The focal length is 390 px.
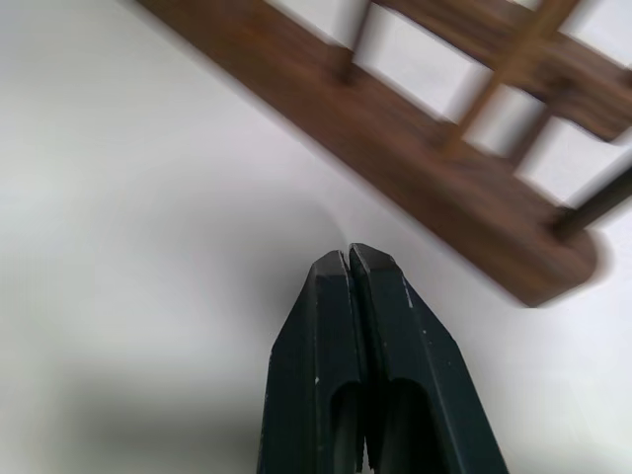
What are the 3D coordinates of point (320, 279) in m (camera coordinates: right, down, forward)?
(0.002, 0.008, 0.075)

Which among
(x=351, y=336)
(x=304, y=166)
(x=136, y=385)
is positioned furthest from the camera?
(x=304, y=166)

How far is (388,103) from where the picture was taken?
11.5cm

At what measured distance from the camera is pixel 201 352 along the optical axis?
0.307ft

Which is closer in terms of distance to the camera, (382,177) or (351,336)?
(351,336)

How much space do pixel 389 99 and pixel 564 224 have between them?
0.058 metres

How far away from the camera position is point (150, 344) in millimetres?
93

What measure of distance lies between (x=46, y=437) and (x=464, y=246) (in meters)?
0.113

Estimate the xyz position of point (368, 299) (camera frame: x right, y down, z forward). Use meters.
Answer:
(0.010, 0.011, 0.069)

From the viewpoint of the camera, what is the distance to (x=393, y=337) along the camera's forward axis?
0.063 m

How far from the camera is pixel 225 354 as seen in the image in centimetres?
9.3

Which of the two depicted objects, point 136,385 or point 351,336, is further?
point 136,385

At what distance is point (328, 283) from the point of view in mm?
74

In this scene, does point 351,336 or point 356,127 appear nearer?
point 351,336

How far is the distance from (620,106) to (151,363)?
123 millimetres

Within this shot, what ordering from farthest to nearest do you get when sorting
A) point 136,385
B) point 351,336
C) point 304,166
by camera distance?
point 304,166, point 136,385, point 351,336

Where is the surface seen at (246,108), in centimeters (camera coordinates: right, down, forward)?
(-2.2, -4.5, 13.5)

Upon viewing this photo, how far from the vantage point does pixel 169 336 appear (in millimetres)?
95

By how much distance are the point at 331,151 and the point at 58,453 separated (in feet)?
0.345

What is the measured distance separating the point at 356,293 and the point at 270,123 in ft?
0.258

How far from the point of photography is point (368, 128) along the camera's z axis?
0.113m

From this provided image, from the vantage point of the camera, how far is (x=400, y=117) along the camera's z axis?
114 mm

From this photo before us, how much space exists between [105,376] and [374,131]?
94 millimetres
